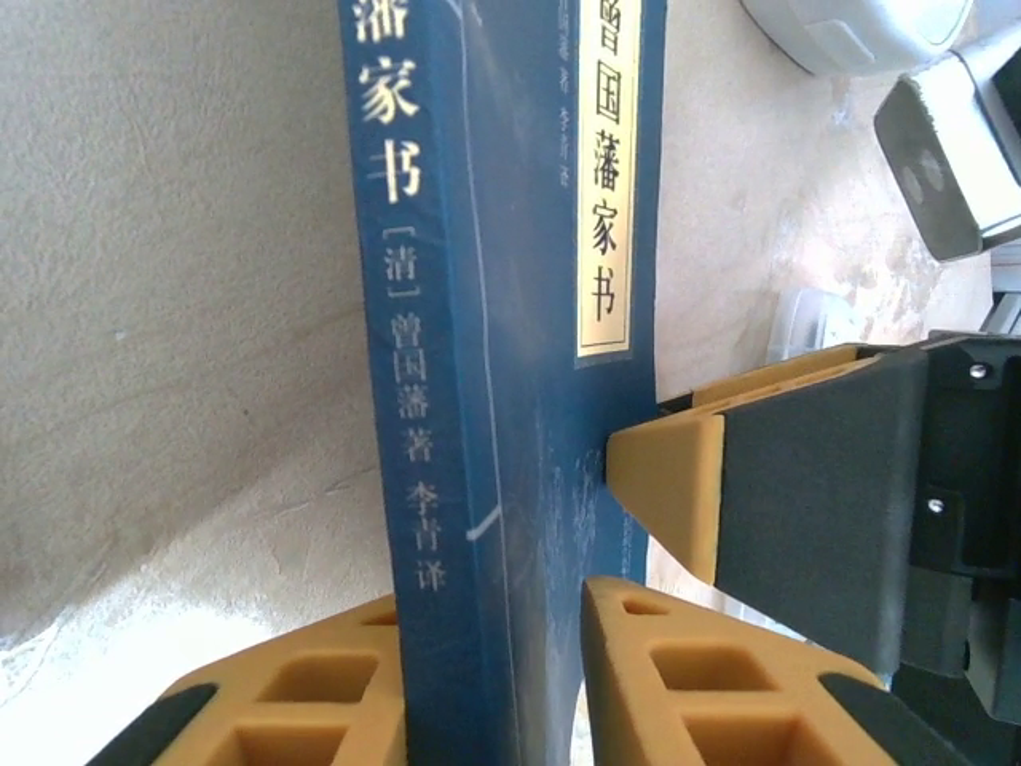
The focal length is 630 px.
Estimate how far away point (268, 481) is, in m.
0.116
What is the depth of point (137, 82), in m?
0.097
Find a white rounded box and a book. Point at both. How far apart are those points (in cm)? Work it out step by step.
White rounded box: pixel (846, 24), depth ≈ 19.6 cm
Book: pixel (480, 319), depth ≈ 6.2 cm
Offset across the image ≈ 15.4 cm
Depth offset = 19.6 − 6.2 = 13.4 cm
Distance = √(offset across the image² + depth offset²) = √(15.4² + 13.4²) = 20.4 cm
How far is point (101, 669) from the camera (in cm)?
10.1
